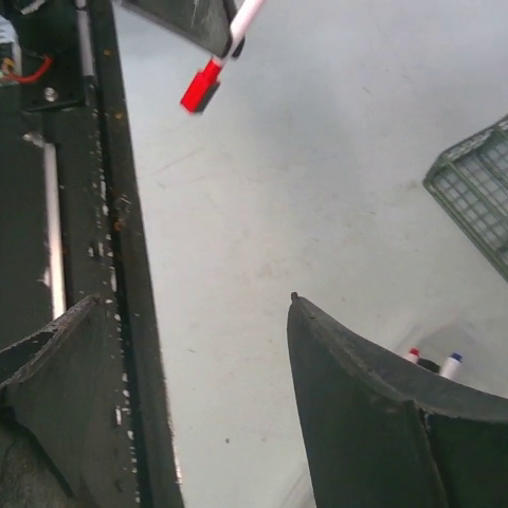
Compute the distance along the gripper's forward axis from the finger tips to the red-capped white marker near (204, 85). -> About 16.0 cm.
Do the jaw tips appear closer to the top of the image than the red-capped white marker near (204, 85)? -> No.
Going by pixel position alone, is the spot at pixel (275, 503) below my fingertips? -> Yes.
